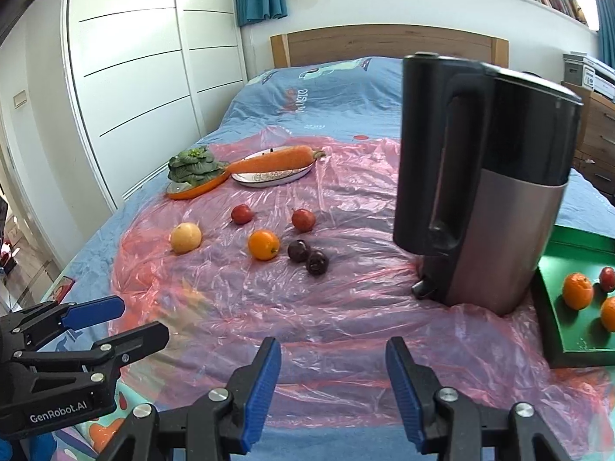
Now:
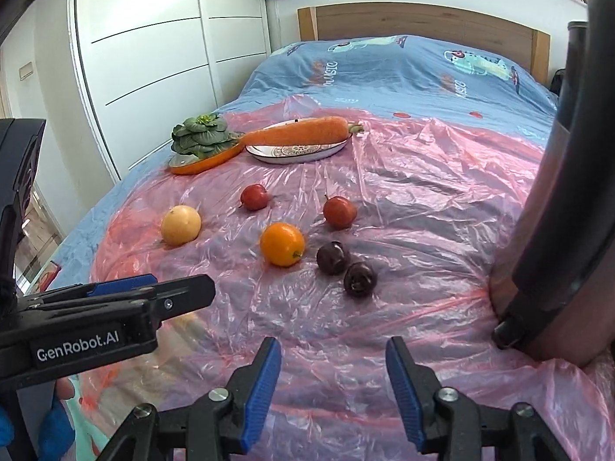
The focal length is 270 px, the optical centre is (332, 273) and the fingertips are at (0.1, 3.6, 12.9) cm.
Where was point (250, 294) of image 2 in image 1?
[242, 278]
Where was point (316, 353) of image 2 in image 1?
[288, 311]
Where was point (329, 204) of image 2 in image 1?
[295, 215]
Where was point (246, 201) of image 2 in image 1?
[235, 218]
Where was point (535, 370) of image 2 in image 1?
[446, 312]
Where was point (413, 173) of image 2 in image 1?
[360, 187]
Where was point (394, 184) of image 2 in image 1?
[345, 196]
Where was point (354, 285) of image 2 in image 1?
[312, 266]
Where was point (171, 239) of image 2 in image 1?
[180, 248]
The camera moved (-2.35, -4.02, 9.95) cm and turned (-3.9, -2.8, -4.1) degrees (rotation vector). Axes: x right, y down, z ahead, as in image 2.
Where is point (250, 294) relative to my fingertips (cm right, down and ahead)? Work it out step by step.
Match in image 1: (242, 278)
Lens distortion: small
Without the rotation = (242, 278) rotated by (3.9, 2.8, 4.1) degrees = (257, 254)
Disparity in y = 254 − 294 = -40 px
Pixels from centre = 254 − 273 = -19 px
Depth = (focal length × move down − pixels from centre × move ahead) ÷ disparity = (270 × (-4.02) − (-19) × 9.95) ÷ (-40) = (-1085.4 − (-189.05)) ÷ (-40) = -896.35 ÷ (-40) = 22.4 cm
Right of the camera ≈ -7.1 cm
Down from the camera ≈ 1.8 cm
From the fingertips = (right, down, depth) − fingertips = (-7.1, 1.8, 22.4) − (0.1, 3.6, 12.9) = (-7.2, -1.8, 9.5) cm
Would closing now pinch that exact spot? no
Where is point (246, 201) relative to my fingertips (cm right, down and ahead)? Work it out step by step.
Match in image 1: (235, 218)
Lens distortion: small
Without the rotation = (235, 218) rotated by (3.9, 2.8, 4.1) degrees = (253, 193)
Disparity in y = 193 − 201 = -8 px, too small to triangulate
Depth by eye ≈ 30.2 cm
Right of the camera ≈ -10.2 cm
Down from the camera ≈ -8.5 cm
From the fingertips = (right, down, depth) − fingertips = (-10.2, -8.5, 30.2) − (0.1, 3.6, 12.9) = (-10.3, -12.1, 17.3) cm
Would closing now pinch that exact spot? no
